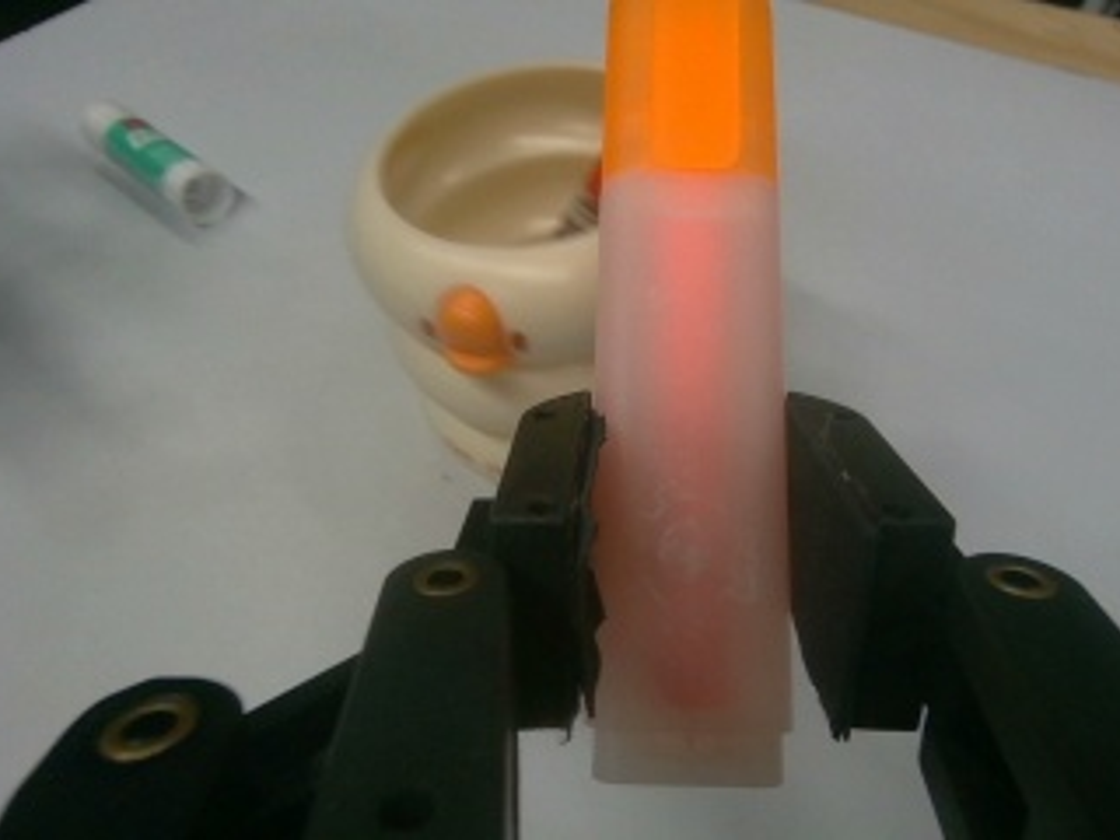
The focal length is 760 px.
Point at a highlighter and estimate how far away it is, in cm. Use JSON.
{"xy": [687, 351], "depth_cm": 8.4}
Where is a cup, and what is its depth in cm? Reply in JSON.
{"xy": [502, 264], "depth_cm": 16.8}
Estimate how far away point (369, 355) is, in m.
0.289
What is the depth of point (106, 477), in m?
0.266
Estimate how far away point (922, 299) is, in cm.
28.3
